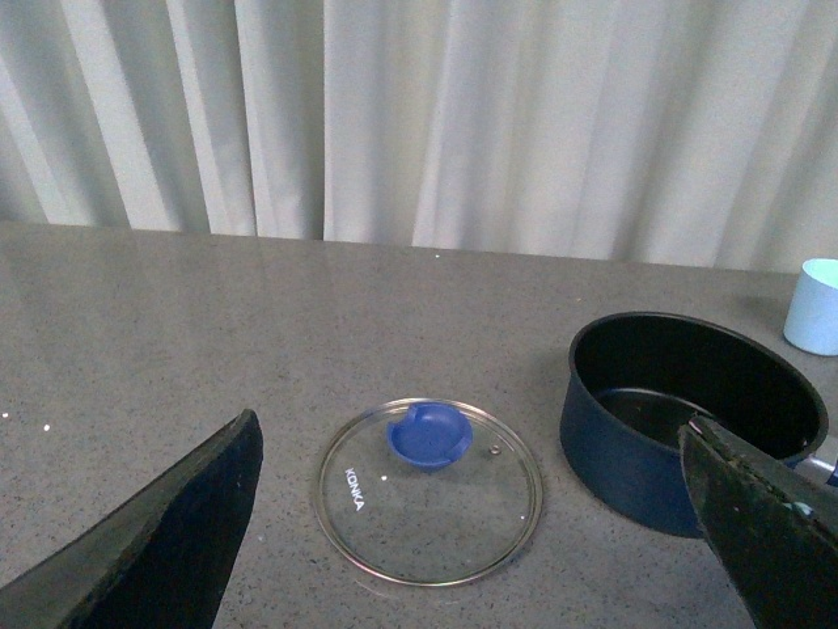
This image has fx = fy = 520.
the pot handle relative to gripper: Right 0.25 m; down 0.17 m; forward 0.16 m
